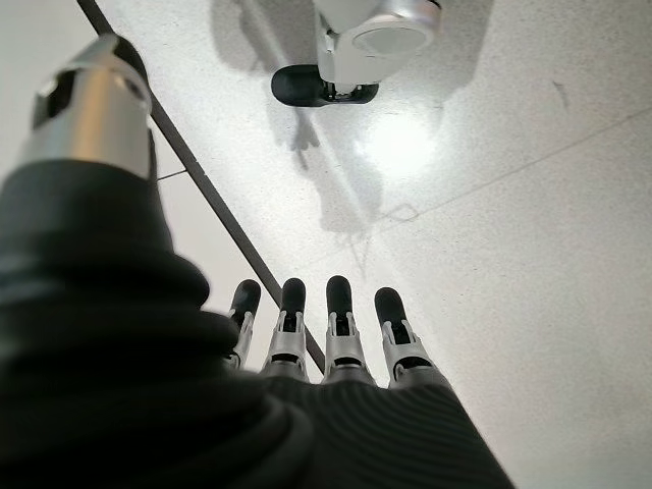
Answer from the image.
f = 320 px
The camera is separated from pixel (551, 98) by 527 millimetres.
The Euclidean distance from pixel (168, 140) to pixel (565, 219) measures 720 millimetres.
From the camera's viewpoint, the closer of pixel (616, 382) and pixel (565, 219) is pixel (565, 219).
Comparing pixel (205, 46) and pixel (598, 435), the smaller distance from the camera belongs to pixel (205, 46).
Pixel (551, 98) and pixel (478, 402) are 649 millimetres apart.
As far as I can tell, pixel (478, 402) is 749 millimetres from the camera.
From pixel (205, 46) to pixel (598, 435) it is 1144 millimetres.
Relative to the camera, pixel (168, 140) sits at a depth of 567 millimetres.
